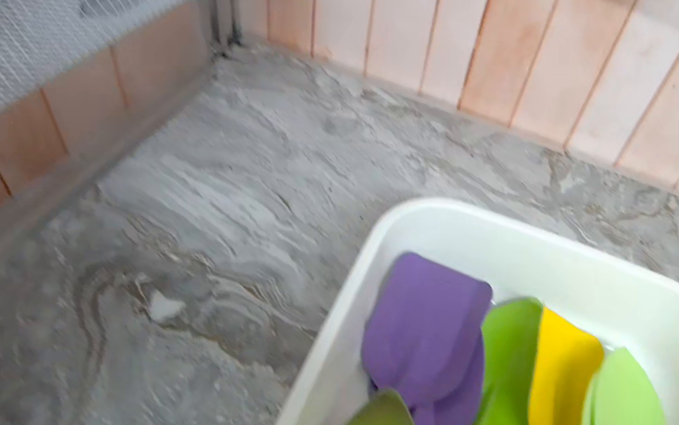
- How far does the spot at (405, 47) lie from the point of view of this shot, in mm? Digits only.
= 493
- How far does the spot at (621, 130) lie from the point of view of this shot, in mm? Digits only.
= 451
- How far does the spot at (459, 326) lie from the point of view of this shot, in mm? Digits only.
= 293
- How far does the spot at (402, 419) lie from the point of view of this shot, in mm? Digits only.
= 225
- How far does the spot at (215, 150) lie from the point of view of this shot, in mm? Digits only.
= 421
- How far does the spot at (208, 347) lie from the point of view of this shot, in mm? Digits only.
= 309
